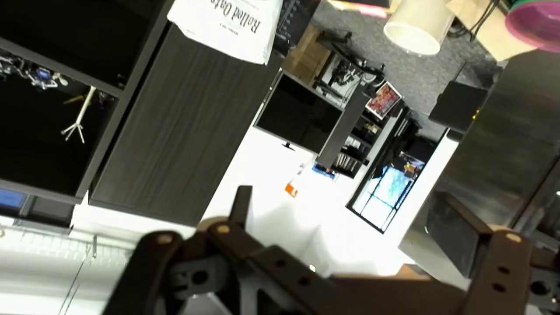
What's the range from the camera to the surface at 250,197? 0.4 feet or so.
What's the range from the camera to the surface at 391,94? 11.3 feet or so.
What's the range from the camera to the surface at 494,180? 6.2 feet or so.
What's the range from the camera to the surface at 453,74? 8.1 feet or so.
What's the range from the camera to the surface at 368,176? 15.2 feet or so.
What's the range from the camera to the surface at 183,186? 3.1 feet or so.
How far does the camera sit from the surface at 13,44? Somewhere near 2.4 feet.
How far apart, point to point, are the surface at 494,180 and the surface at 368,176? 9.1 feet
